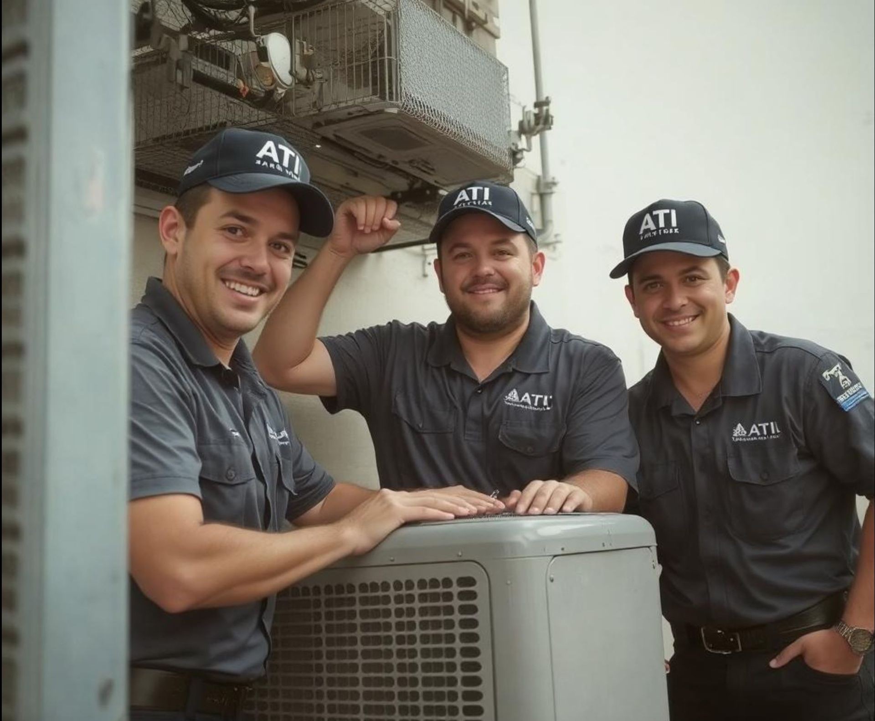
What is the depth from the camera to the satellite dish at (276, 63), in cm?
185.4
